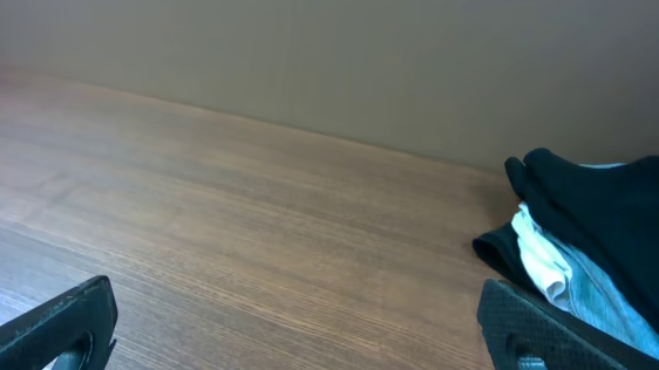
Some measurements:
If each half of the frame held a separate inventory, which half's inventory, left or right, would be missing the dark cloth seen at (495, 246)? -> left
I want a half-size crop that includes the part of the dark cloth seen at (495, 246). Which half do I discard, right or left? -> left
